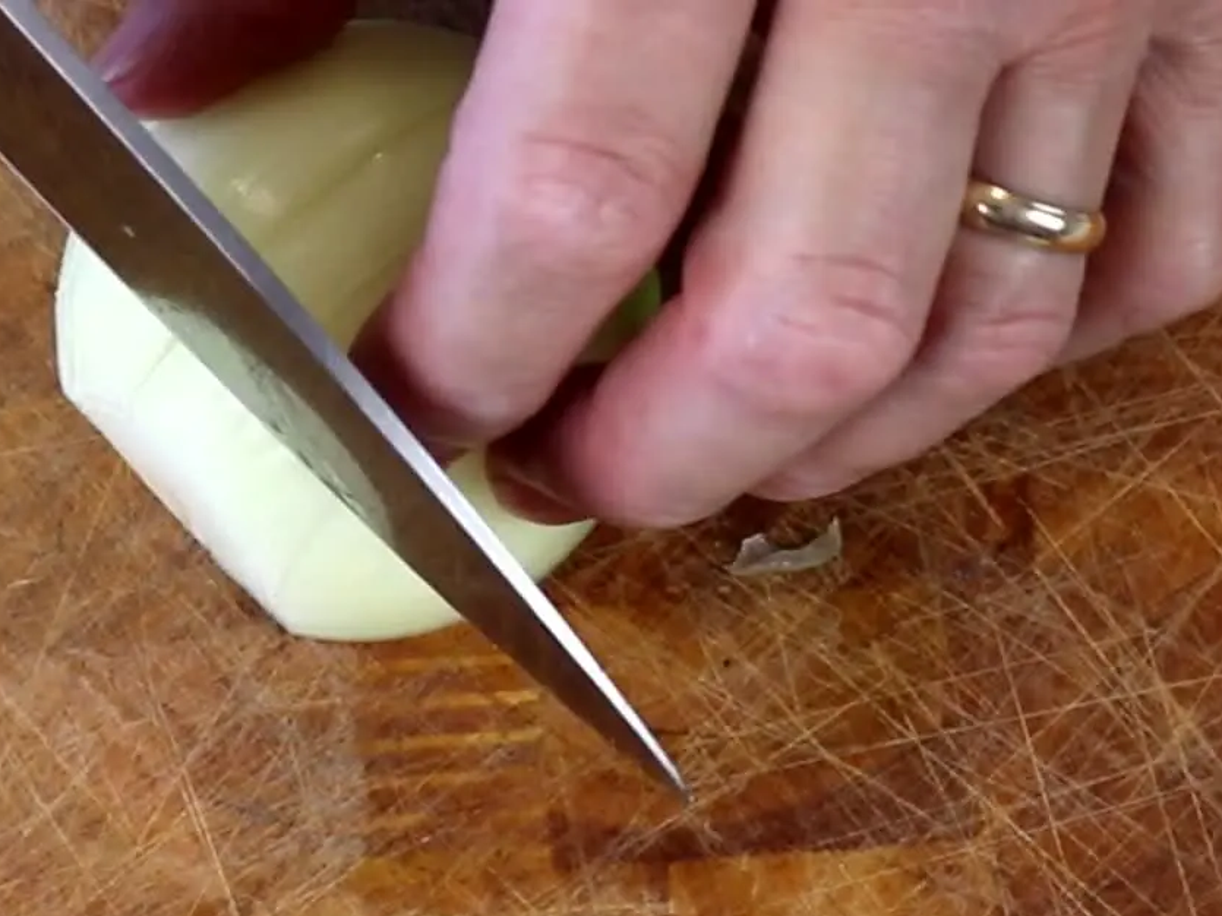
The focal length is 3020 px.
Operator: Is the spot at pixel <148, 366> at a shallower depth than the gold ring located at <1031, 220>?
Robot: no
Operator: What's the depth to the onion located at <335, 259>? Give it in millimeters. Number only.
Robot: 421
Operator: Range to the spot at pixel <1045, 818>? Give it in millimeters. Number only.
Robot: 459
